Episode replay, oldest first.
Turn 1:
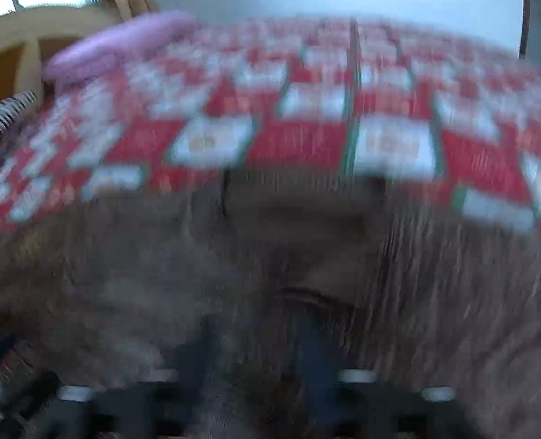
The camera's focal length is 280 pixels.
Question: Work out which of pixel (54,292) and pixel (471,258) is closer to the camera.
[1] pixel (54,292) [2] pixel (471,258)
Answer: 2

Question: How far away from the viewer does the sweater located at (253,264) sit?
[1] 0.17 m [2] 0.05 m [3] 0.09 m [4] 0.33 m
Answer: 1

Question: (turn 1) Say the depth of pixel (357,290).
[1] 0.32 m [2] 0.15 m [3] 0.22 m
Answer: 2

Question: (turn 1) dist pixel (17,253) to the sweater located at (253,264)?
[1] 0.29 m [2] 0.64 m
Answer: 1

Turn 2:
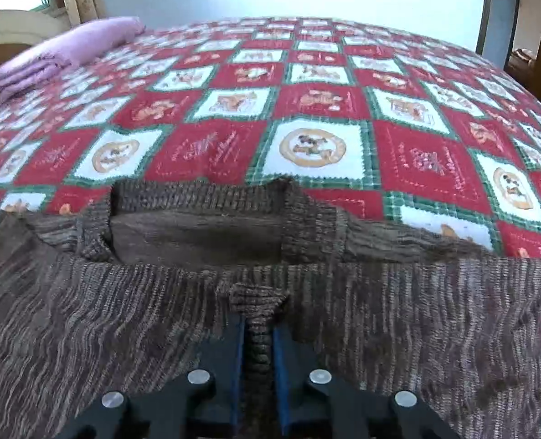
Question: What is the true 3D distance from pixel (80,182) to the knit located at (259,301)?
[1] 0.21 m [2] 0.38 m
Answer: 1

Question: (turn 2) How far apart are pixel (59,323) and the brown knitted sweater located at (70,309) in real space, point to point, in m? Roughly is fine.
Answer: 0.01 m

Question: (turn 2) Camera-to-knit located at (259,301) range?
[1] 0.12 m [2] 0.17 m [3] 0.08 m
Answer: 1

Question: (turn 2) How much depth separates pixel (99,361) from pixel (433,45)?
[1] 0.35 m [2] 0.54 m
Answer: 2

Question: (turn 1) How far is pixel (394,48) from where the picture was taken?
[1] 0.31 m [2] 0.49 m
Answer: 2

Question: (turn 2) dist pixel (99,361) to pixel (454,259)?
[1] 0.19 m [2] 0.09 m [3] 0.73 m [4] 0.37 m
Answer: 1

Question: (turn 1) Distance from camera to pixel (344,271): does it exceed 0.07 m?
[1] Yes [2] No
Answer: 1

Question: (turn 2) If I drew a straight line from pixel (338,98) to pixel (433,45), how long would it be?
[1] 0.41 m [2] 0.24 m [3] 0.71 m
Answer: 3

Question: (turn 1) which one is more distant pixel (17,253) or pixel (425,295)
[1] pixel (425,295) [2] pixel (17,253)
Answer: 2

